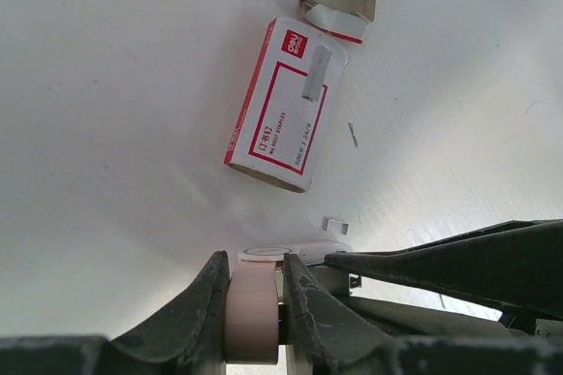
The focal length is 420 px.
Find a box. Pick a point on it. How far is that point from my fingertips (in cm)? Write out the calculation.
Where the fingertips would meet: at (257, 262), depth: about 14.9 cm
Box: at (272, 152), depth: about 17.4 cm
Ahead = object depth - fingertip depth = 17.4 - 14.9 = 2.5 cm
Right of the fingertips: about 0.6 cm
Down from the fingertips: about -4.3 cm
Distance = sqrt(ahead^2 + right^2 + down^2) = sqrt(2.5^2 + 0.6^2 + (-4.3)^2) = 5.0 cm
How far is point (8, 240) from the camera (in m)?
0.147
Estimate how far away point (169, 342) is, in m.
0.073
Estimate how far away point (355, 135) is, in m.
0.213
